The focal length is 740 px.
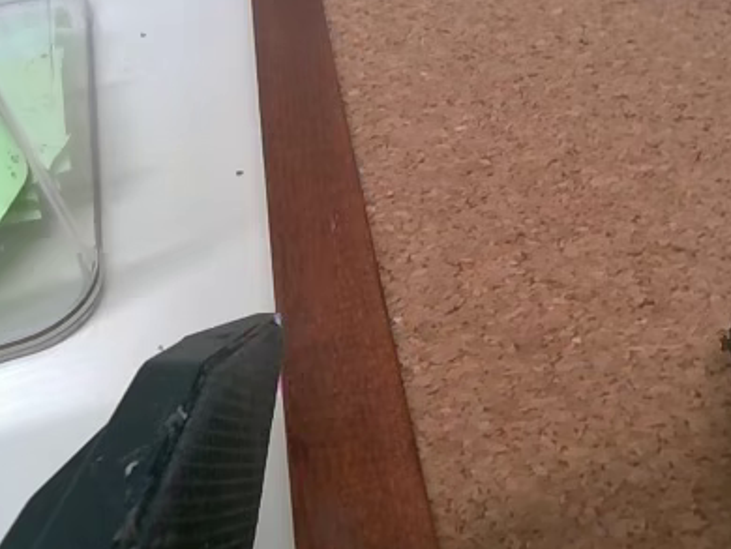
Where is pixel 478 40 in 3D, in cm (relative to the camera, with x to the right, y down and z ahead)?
(2.8, -5.7, 17.8)

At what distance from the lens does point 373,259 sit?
13.2cm

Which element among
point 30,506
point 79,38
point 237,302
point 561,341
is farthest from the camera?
point 79,38

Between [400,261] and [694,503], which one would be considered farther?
[400,261]

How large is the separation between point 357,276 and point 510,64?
0.072 meters

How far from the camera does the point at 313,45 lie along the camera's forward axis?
186mm

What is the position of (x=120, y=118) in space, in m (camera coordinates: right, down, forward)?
(-0.059, -0.038, 0.188)

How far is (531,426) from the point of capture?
10.5cm

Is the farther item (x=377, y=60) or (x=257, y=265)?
(x=377, y=60)

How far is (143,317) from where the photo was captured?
0.143 m

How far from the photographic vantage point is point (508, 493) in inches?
3.91

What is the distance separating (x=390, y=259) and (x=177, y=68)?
0.103m

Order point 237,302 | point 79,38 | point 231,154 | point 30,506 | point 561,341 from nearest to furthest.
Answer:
point 30,506
point 561,341
point 237,302
point 231,154
point 79,38

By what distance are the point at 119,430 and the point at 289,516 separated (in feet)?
0.143

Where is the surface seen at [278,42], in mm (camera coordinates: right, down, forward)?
(-21, -58, 188)

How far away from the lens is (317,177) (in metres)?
0.150

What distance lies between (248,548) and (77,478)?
30 mm

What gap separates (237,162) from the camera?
170 millimetres

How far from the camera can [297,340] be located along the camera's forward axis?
0.122m

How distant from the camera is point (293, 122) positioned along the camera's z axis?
0.536ft

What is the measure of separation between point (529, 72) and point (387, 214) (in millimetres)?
55

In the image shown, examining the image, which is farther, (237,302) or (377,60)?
(377,60)

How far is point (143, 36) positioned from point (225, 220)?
0.295ft
